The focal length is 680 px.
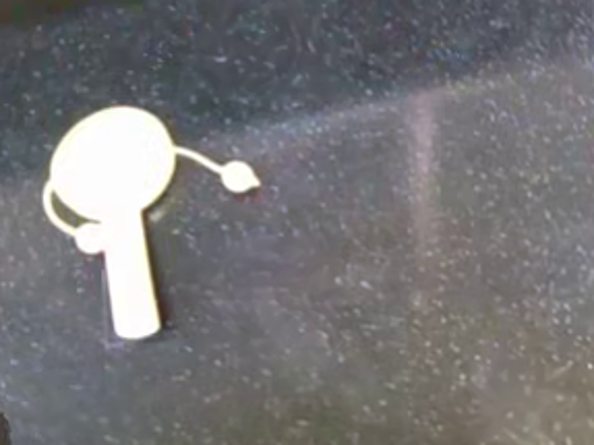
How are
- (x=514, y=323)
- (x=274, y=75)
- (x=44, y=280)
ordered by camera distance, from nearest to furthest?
(x=514, y=323), (x=44, y=280), (x=274, y=75)

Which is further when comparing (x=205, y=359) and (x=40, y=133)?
(x=40, y=133)

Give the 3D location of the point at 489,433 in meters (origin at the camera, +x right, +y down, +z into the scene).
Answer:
(0.066, 0.072, 0.229)

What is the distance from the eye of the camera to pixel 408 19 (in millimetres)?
303

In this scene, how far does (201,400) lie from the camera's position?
0.251 metres

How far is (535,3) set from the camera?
296 millimetres

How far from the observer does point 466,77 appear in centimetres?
28.6

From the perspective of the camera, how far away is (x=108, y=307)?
0.271m

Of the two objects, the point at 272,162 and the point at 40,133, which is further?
the point at 40,133

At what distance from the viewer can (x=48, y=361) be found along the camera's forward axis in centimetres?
26.6

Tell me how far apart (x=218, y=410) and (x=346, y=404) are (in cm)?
4.7

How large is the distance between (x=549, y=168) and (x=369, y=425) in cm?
12.2

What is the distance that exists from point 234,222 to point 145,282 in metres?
0.043

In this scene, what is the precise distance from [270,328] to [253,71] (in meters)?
0.119

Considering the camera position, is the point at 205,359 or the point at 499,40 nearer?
the point at 205,359

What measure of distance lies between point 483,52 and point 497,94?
22 millimetres

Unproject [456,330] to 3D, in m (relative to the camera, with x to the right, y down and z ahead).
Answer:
(0.058, 0.039, 0.244)

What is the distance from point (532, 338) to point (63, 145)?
8.10 inches

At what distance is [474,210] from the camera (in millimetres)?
262

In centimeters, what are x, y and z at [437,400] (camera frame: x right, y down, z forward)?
(5.0, 6.2, 23.6)

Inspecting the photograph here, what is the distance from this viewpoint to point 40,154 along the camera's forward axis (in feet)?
1.005

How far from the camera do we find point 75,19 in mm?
336

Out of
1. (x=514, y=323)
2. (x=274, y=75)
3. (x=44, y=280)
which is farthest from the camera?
(x=274, y=75)
